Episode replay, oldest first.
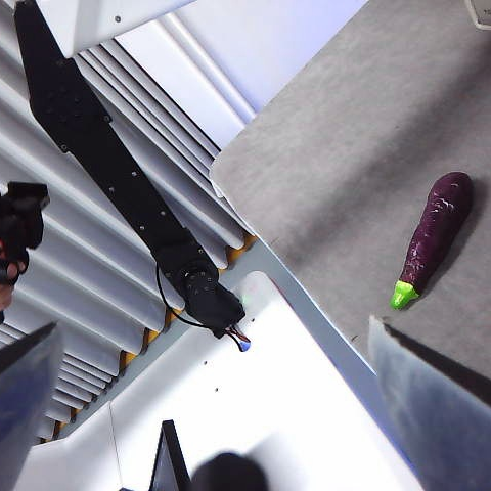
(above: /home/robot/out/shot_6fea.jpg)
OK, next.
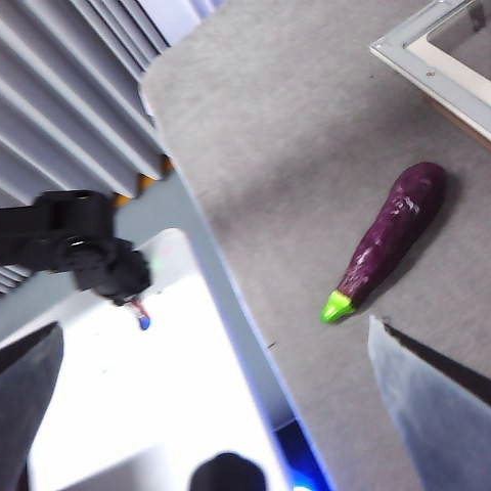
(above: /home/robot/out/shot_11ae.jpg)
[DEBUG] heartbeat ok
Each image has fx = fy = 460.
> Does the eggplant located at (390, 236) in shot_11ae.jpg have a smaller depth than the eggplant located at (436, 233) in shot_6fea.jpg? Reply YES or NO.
YES
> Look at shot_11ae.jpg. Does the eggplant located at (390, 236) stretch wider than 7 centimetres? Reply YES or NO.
NO
